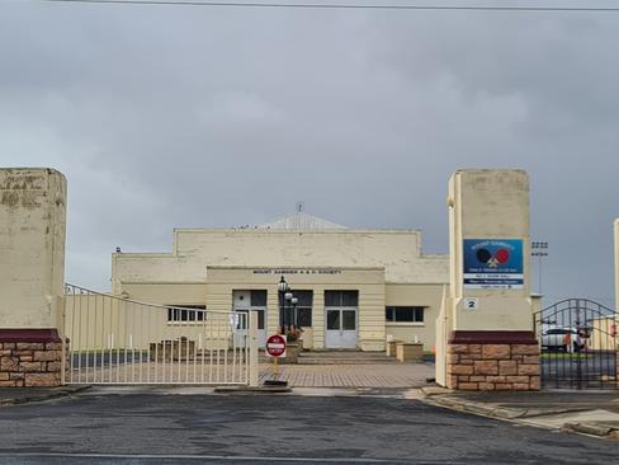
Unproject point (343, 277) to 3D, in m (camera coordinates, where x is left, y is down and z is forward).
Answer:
(-2.06, 2.76, 55.05)

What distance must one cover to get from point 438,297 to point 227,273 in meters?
13.1

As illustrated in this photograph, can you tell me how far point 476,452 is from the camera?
36.3ft

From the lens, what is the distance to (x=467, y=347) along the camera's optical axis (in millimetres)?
20333

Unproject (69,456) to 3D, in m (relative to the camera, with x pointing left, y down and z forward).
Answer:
(2.68, 2.50, 10.01)

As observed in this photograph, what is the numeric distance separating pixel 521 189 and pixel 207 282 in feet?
118

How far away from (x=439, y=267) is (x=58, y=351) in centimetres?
4034

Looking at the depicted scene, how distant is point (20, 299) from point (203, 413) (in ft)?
23.8

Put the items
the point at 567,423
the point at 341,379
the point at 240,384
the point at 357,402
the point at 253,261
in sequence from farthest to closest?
1. the point at 253,261
2. the point at 341,379
3. the point at 240,384
4. the point at 357,402
5. the point at 567,423

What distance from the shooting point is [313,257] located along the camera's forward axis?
191ft

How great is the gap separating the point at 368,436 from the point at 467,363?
8337 millimetres

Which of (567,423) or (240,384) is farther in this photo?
(240,384)

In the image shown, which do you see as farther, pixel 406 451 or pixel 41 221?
pixel 41 221

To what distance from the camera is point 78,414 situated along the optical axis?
14.9 metres

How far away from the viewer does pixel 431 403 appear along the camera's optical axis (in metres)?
18.6

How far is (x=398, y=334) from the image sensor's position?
183 ft

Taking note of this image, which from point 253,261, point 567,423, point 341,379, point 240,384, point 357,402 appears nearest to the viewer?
point 567,423

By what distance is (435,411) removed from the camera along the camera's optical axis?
16.8 meters

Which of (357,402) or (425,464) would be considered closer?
(425,464)

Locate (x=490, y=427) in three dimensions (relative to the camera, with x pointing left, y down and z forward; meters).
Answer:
(-2.83, 3.05, 14.11)

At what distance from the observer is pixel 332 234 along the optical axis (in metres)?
59.0

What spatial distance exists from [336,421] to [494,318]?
23.4ft

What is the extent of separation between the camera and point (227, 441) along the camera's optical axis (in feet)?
37.9
